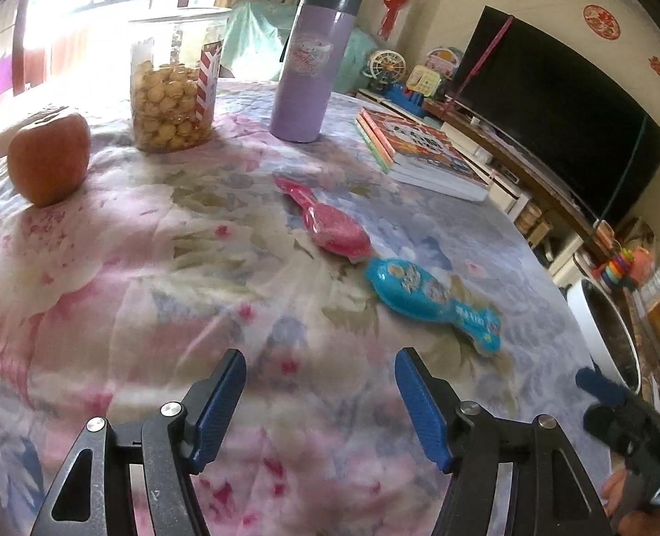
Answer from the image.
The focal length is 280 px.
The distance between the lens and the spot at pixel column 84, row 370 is ten centimetres.
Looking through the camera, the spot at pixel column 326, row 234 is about twenty centimetres away.
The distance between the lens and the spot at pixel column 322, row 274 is nineteen centimetres.
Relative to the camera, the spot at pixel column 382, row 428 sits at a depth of thirteen centimetres.
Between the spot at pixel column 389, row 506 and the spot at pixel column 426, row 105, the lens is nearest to the spot at pixel column 389, row 506.
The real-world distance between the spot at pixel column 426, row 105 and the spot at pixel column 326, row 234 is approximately one hundred fifty centimetres.
